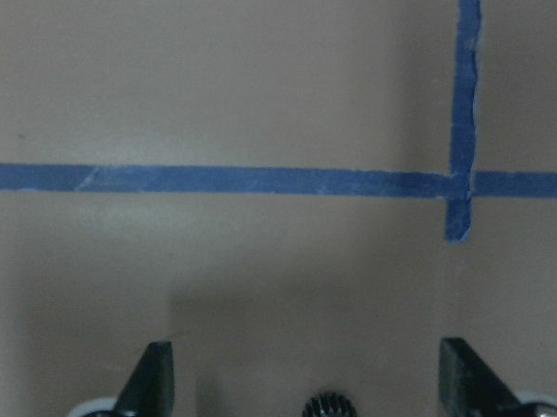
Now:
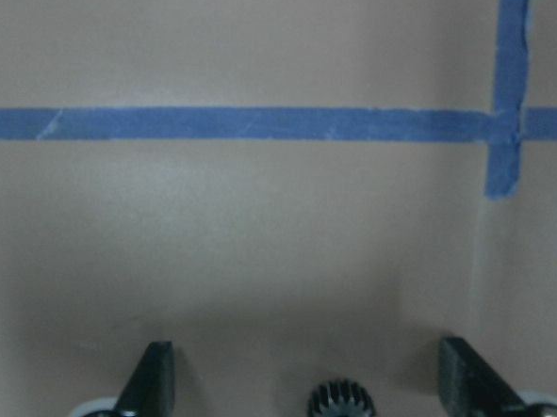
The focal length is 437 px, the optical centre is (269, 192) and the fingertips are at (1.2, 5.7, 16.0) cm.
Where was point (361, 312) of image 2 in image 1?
[346, 335]
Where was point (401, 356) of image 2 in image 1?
[380, 372]
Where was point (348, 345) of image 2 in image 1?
[335, 364]
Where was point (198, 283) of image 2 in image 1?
[209, 313]
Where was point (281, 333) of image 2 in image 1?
[279, 354]
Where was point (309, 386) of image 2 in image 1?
[303, 399]
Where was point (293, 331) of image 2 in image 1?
[289, 352]
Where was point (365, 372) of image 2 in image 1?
[350, 385]
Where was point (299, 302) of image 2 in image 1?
[294, 327]
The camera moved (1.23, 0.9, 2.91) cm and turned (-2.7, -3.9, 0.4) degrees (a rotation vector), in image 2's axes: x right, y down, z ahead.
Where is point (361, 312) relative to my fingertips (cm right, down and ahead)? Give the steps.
Match in image 1: (346, 335)
Lens distortion: small
With the camera's turn undone = (346, 335) rotated by (2.7, 3.9, -0.4) degrees = (377, 314)
Parallax in x = 377 - 361 = 16 px
Pixels from centre = 377 - 269 = 108 px
Depth = (focal length · move right - pixels from centre · move ahead) / parallax = (437 · 1.23 - 108 · 2.91) / 16 = (537.51 - 314.28) / 16 = 223.23 / 16 = 14.0 cm
Right of the camera = (x - centre x) · depth / focal length = (361 - 269) · 14.0 / 437 = 2.9 cm
Down from the camera = (y - centre y) · depth / focal length = (312 - 192) · 14.0 / 437 = 3.8 cm
Offset = (right, down, depth) - fingertips = (2.9, 3.8, 14.0) - (1.2, 5.7, 16.0) = (1.7, -1.9, -2.0) cm
If I closed now, would that point be between the fingertips? no
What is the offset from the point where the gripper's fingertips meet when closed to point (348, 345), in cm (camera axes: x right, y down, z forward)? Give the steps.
Match in image 1: (335, 364)
Lens distortion: small
With the camera's turn undone = (335, 364) rotated by (2.7, 3.9, -0.4) degrees = (366, 342)
Parallax in x = 366 - 348 = 18 px
Pixels from centre = 366 - 269 = 97 px
Depth = (focal length · move right - pixels from centre · move ahead) / parallax = (437 · 1.23 - 97 · 2.91) / 18 = (537.51 - 282.27) / 18 = 255.24 / 18 = 14.2 cm
Right of the camera = (x - centre x) · depth / focal length = (348 - 269) · 14.2 / 437 = 2.6 cm
Down from the camera = (y - centre y) · depth / focal length = (345 - 192) · 14.2 / 437 = 5.0 cm
Offset = (right, down, depth) - fingertips = (2.6, 5.0, 14.2) - (1.2, 5.7, 16.0) = (1.4, -0.7, -1.8) cm
If I closed now, would that point be between the fingertips? yes
